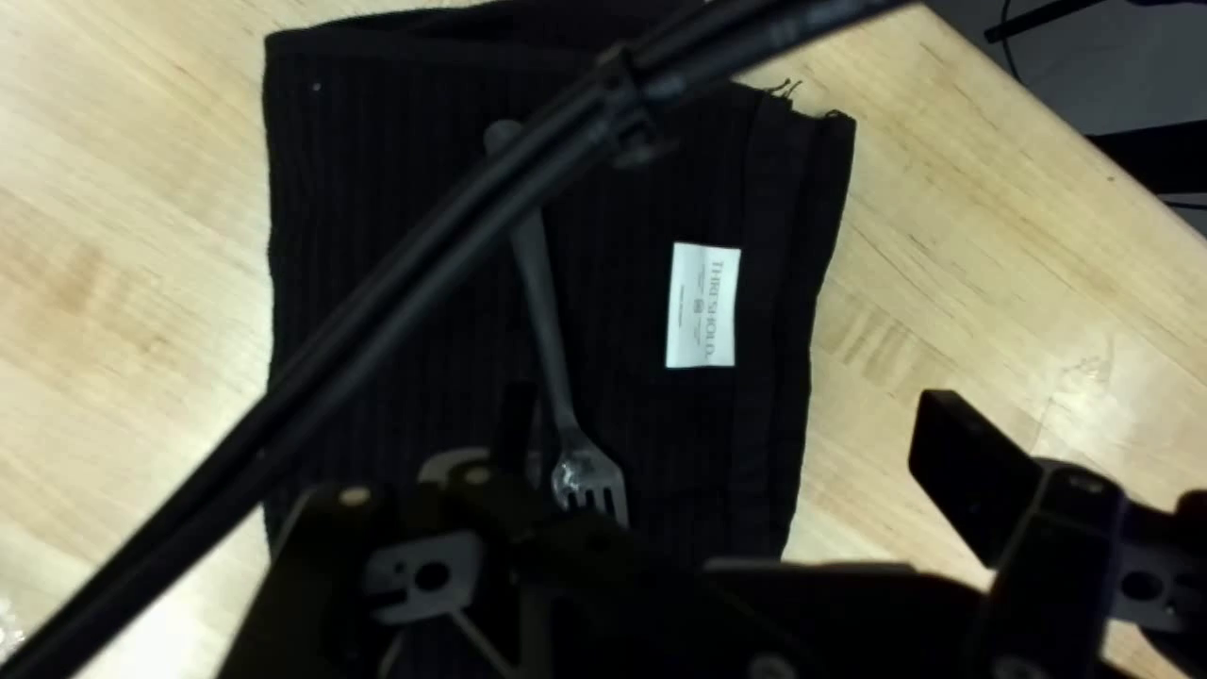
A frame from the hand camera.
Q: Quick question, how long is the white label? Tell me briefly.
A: 0.039m.
